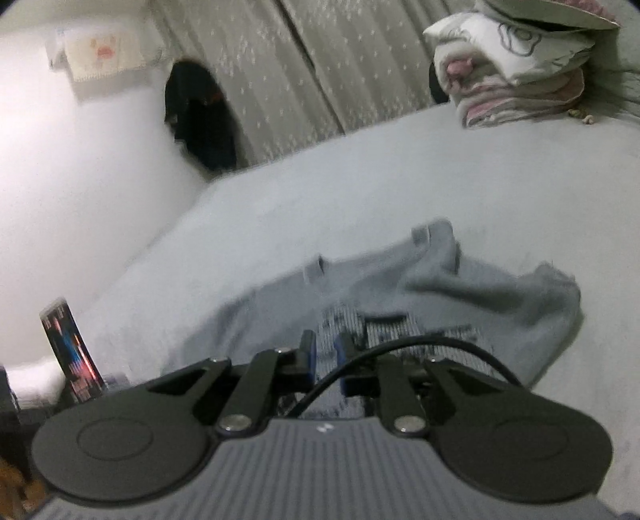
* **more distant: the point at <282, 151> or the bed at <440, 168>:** the point at <282, 151>
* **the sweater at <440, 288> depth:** 0.9 ft
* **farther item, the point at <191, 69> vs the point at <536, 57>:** the point at <191, 69>
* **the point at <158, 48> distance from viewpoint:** 6.3 ft
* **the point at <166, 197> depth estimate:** 6.8 ft
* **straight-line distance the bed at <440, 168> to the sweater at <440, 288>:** 1.3 ft
